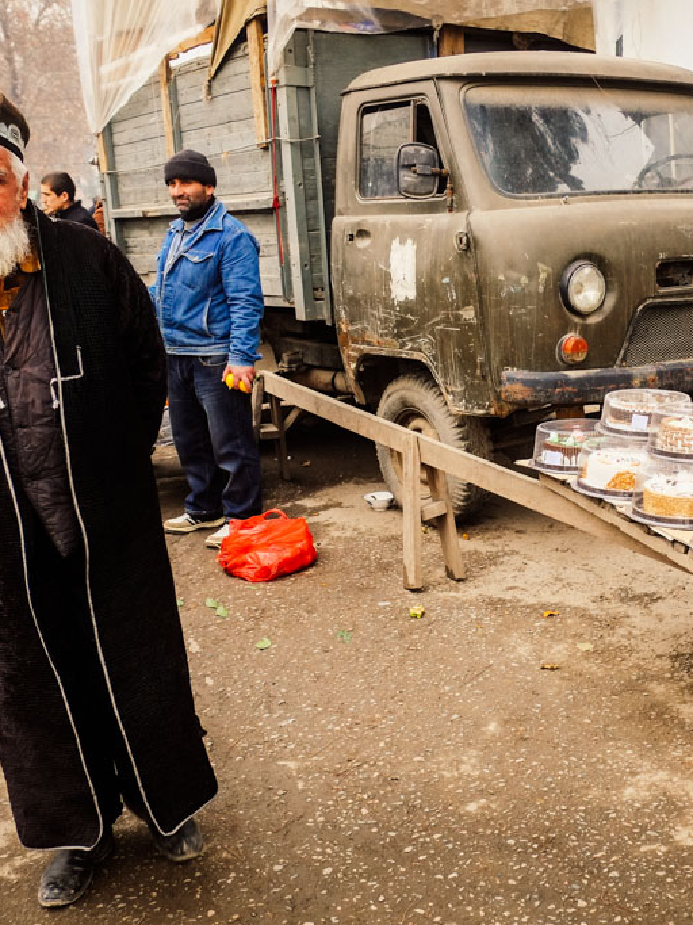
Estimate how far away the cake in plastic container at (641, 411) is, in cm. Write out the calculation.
Edge pixels: (606, 394), (689, 402)
Physical span: about 29.0 cm
Span in the image = sqrt((689 - 606)^2 + (402 - 394)^2) = 83 px
Focal length: about 1030 px
Distance from the camera = focal length * physical span / span in the image = 1030 * 29.0 / 83 = 359.9 cm
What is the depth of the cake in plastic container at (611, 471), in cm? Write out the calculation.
Edge pixels: (577, 461), (647, 460)
Physical span: about 21.9 cm
Span in the image = sqrt((647 - 577)^2 + (461 - 460)^2) = 70 px
Distance from the camera = focal length * physical span / span in the image = 1030 * 21.9 / 70 = 322.2 cm
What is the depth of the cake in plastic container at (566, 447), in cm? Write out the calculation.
Edge pixels: (535, 432), (595, 432)
Physical span: about 20.4 cm
Span in the image = 595 - 535 = 60 px
Distance from the camera = focal length * physical span / span in the image = 1030 * 20.4 / 60 = 350.2 cm
